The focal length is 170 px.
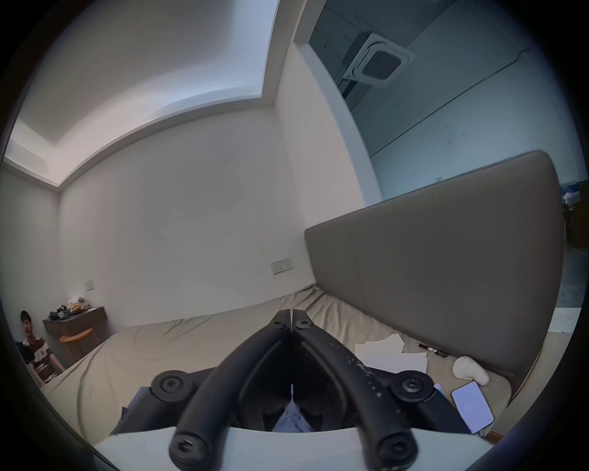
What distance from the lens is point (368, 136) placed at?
530.1 centimetres

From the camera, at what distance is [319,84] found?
0.715 metres

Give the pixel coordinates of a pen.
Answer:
[432,350]

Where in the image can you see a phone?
[471,407]

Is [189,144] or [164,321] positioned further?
[189,144]

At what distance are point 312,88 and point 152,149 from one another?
158.2 cm

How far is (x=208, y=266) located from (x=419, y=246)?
139.4cm

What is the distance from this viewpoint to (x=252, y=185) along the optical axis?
1.428 m

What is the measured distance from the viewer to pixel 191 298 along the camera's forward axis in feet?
4.057

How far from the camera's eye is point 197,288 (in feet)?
4.129

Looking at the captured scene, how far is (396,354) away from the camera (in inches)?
16.54

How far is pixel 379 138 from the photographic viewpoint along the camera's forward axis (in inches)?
192.82

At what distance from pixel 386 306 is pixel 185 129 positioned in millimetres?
2103

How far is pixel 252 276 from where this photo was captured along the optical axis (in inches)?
54.10

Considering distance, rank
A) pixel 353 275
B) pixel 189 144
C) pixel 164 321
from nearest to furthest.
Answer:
pixel 353 275, pixel 164 321, pixel 189 144

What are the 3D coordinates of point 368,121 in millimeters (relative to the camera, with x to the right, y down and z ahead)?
(2639, -4095, 5011)

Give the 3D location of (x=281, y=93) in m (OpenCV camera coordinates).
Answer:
(-0.118, -1.289, 1.221)

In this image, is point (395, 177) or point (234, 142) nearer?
point (234, 142)

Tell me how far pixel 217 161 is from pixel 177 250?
849 millimetres
